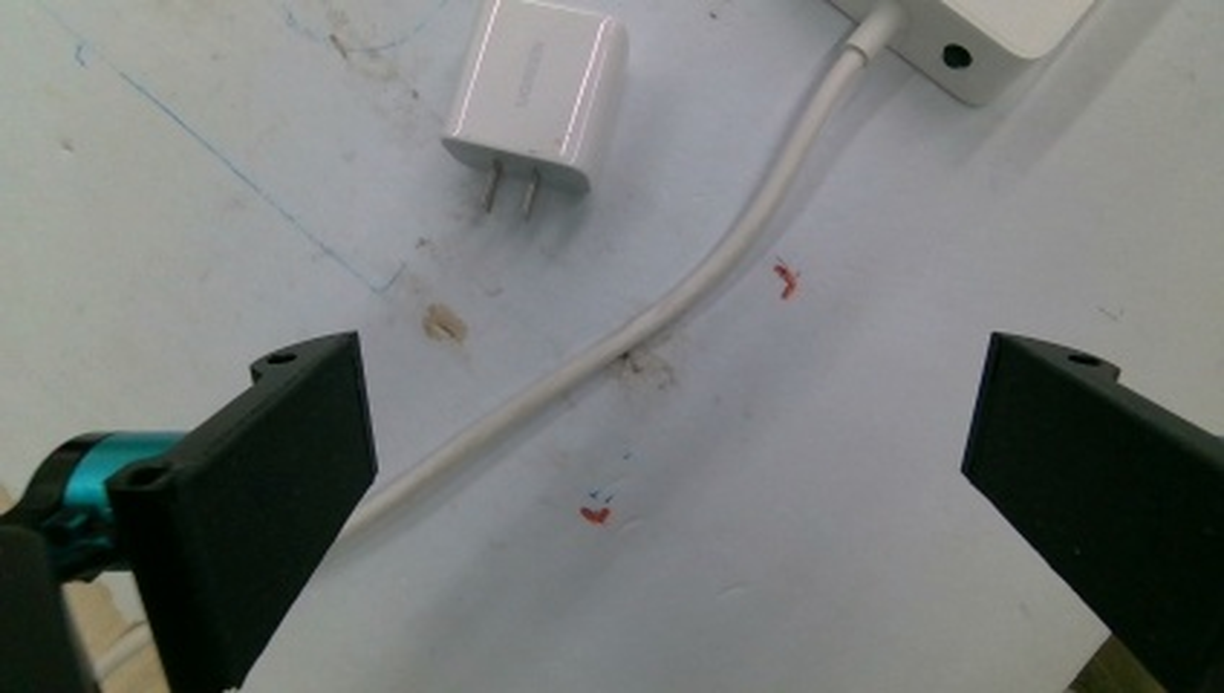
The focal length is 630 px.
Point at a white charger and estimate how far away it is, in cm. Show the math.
Pixel: (529, 125)
Opposite edges: (460, 90), (611, 128)
Size in pixels = sqrt((611 - 460)^2 + (128 - 90)^2) = 156 px
Real size: about 4.7 cm
Distance from the camera = focal length * real size / size in pixels = 630 * 4.7 / 156 = 19.0 cm
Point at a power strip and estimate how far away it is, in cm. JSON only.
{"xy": [974, 41], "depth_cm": 18.1}
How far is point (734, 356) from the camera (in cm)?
20.3
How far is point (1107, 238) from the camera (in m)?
0.199
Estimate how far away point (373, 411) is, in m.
0.209
